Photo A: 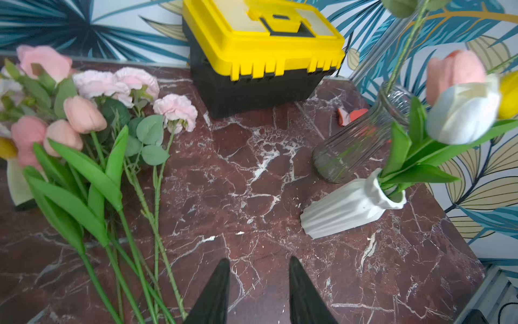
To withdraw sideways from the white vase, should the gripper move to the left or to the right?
Left
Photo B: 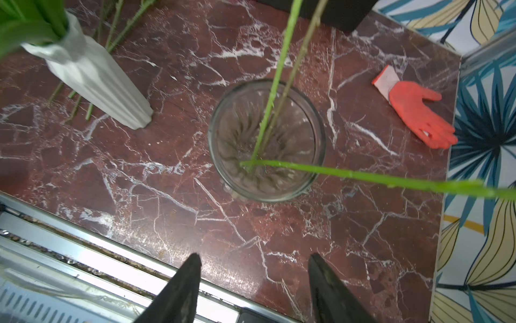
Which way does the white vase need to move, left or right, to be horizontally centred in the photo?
Right
